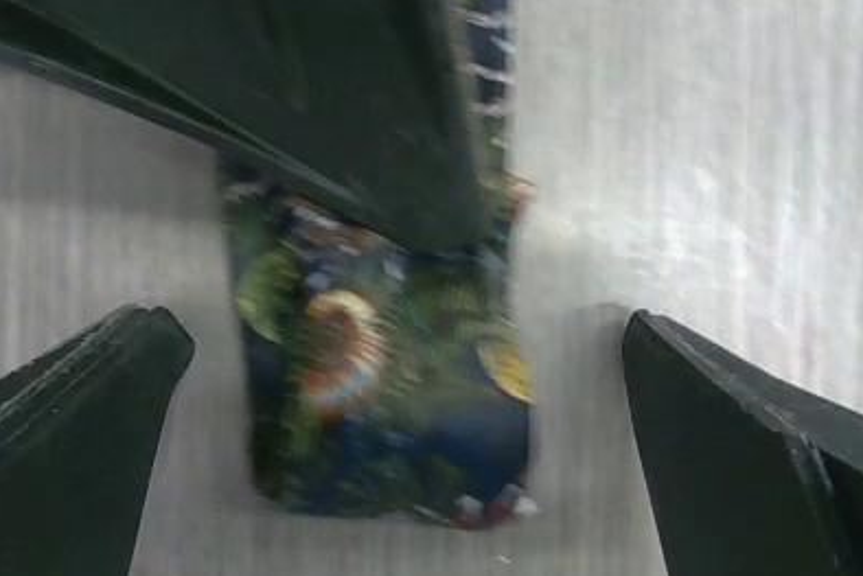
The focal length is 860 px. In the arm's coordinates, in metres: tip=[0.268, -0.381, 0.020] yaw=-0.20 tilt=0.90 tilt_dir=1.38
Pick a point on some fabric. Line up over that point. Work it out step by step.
Fabric: pixel (382, 353)
Where the gripper would land: (396, 331)
Error right in the picture ≈ -0.002 m
Error up in the picture ≈ -0.002 m
Picture right, in the arm's axes = (cos(yaw), sin(yaw)) = (cos(-0.20), sin(-0.20)) = (0.980, -0.199)
Picture up, in the arm's axes = (-sin(yaw), cos(yaw)) = (0.199, 0.980)
Move = error right × picture right + error up × picture up = -0.002 × (0.980, -0.199) + (-0.002) × (0.199, 0.980) = (-0.002, -0.002) m
New position = tip + move = (0.268, -0.381) + (-0.002, -0.002) = (0.266, -0.383) m
Length of the move = √((-0.002)² + (-0.002)²) = 0.003 m
Lined up before moving (within 0.02 m)? 0.003 < 0.02, so yes
